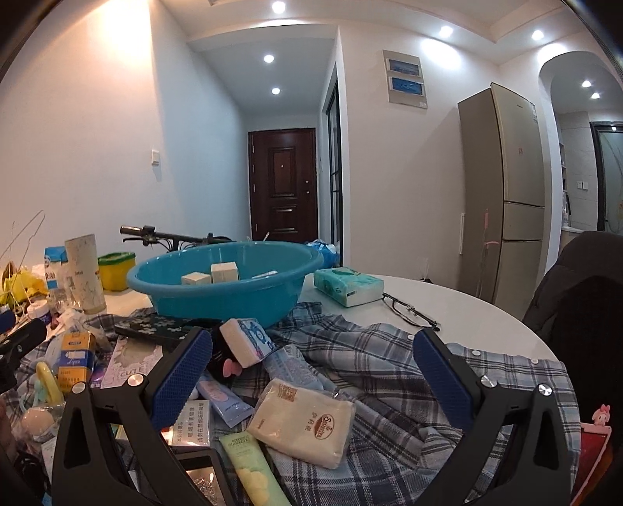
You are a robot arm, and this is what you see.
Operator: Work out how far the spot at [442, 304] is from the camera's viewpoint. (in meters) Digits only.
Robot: 0.400
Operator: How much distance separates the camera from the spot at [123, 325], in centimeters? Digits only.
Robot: 21.5
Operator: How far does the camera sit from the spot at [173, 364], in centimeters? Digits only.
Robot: 7.4
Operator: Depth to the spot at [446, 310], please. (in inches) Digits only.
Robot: 14.7
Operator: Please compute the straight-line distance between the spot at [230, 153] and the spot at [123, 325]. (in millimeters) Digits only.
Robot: 3036
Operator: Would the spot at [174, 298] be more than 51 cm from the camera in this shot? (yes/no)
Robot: No
